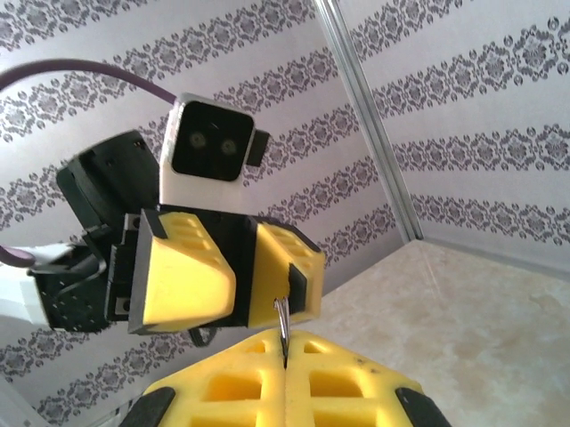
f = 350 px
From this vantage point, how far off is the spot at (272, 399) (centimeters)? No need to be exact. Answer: I'd estimate 6 cm.
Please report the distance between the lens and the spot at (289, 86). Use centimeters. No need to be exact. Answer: About 78 cm from the camera.
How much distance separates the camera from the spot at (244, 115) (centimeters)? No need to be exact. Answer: It's 20 cm away.
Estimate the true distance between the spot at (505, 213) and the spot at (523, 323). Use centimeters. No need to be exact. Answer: 21 cm or so.
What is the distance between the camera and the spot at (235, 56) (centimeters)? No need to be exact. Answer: I'd say 74 cm.
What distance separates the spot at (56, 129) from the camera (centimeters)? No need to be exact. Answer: Roughly 65 cm.
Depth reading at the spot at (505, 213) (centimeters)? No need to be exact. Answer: Its depth is about 63 cm.
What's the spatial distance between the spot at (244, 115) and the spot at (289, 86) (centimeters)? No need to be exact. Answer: It's about 63 cm.
